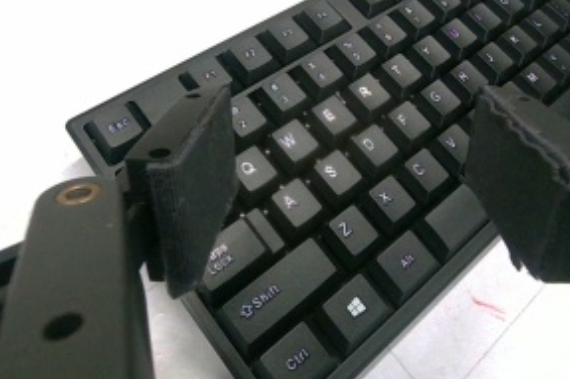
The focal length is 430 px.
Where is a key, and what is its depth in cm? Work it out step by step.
Location: (275, 298)
Opposite edges: (231, 338), (322, 253)
Apparent span = sqrt((322 - 231)^2 + (338 - 253)^2) = 125 px
Physical span: about 3.8 cm
Depth = focal length * physical span / apparent span = 430 * 3.8 / 125 = 13.1 cm
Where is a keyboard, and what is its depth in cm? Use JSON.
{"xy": [551, 8], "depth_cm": 21.2}
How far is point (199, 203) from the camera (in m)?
0.086
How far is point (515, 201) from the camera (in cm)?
9.2
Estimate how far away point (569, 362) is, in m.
0.157
